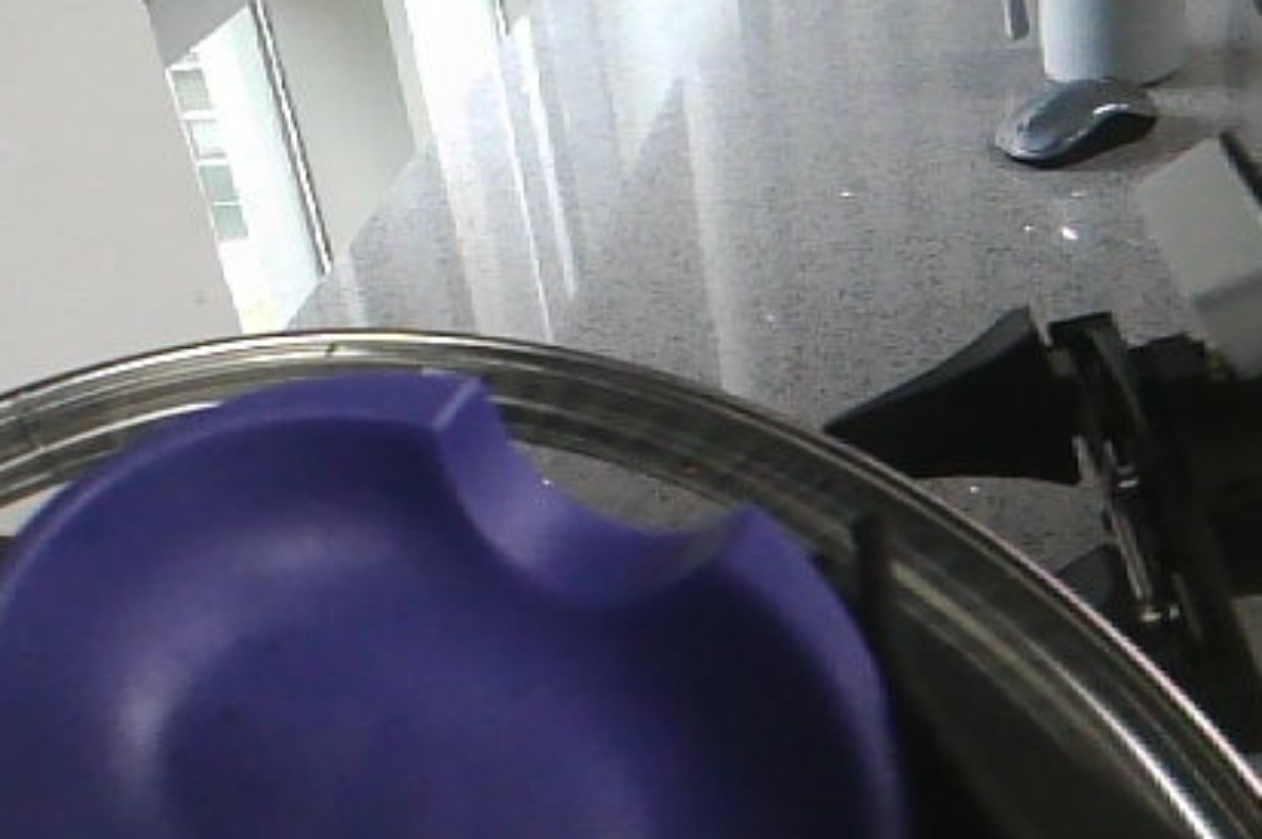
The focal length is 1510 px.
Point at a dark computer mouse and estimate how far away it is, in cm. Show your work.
Position in the image: (1076, 117)
Edges: (1001, 147), (1147, 92)
Apparent size = √((1147 − 1001)² + (147 − 92)²) = 156 px
Real size ≈ 9.8 cm
Distance from the camera = focal length × real size / apparent size = 1510 × 9.8 / 156 = 94.9 cm
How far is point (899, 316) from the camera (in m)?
0.826
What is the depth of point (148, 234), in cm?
81.9
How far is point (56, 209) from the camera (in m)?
0.740
